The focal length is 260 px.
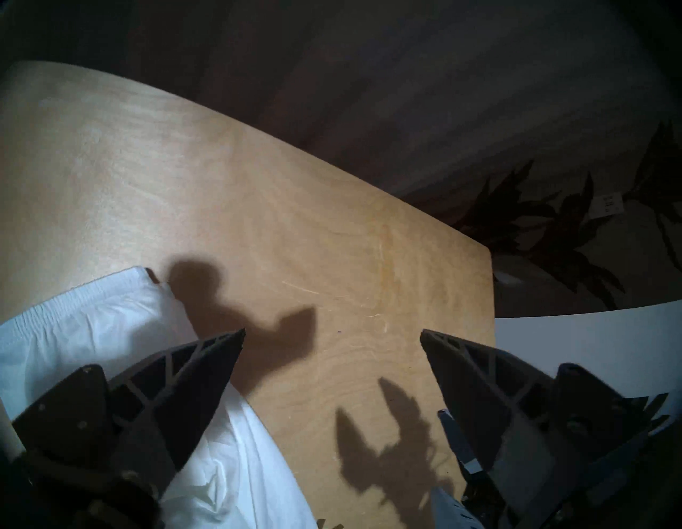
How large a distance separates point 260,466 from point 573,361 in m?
0.703

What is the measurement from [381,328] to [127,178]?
0.290 metres

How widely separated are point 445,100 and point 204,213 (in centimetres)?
84.6

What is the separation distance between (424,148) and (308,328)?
0.947m

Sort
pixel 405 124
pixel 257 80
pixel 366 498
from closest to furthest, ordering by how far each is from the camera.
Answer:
pixel 366 498 → pixel 257 80 → pixel 405 124

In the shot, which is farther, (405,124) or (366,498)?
(405,124)

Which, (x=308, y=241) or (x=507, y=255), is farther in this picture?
(x=507, y=255)

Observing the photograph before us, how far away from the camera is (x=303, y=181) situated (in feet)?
0.890

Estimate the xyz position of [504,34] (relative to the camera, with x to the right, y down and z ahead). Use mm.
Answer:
(420, -573, 505)

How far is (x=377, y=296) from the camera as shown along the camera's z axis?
12.35 inches

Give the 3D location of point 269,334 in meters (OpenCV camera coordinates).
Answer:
(-0.059, 0.063, 0.225)

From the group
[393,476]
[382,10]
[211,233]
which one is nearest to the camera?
[211,233]

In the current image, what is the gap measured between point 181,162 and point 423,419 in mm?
408

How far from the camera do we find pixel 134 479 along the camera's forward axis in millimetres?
43

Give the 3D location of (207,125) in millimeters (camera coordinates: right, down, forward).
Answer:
(-116, -124, 216)

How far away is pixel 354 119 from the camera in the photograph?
892 millimetres

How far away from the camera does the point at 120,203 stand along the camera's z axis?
0.169 m

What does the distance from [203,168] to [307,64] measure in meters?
0.721

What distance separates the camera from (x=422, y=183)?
1.167 m

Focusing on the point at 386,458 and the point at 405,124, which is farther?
the point at 405,124

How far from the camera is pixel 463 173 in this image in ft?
3.451

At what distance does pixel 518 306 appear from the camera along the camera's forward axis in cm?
120.6

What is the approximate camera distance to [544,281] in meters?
0.964
